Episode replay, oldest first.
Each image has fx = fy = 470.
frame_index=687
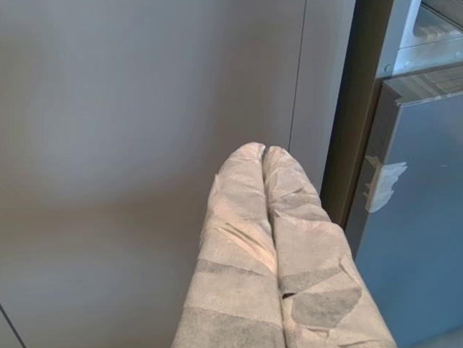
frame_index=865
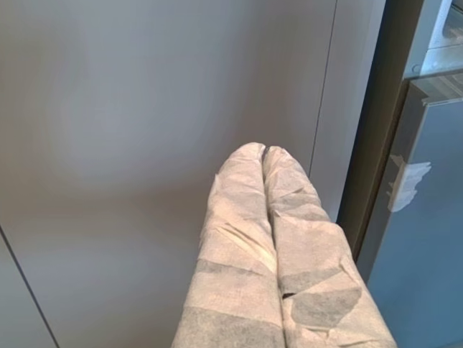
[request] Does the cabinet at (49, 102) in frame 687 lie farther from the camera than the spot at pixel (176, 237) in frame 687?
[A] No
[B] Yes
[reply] [A]
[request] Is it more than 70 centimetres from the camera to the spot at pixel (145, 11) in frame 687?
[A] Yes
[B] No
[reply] [B]
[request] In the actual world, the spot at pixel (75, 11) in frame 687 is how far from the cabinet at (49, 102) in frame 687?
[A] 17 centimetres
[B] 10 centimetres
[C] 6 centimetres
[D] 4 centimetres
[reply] [B]
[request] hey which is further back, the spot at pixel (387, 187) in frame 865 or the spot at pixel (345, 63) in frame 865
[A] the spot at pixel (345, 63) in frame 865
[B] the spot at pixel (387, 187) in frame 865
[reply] [B]
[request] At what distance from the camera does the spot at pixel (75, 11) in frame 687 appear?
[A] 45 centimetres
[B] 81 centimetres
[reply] [A]
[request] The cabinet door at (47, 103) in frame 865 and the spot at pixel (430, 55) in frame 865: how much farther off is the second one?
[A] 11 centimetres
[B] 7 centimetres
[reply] [A]
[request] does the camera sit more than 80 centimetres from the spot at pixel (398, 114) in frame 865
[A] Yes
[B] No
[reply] [B]
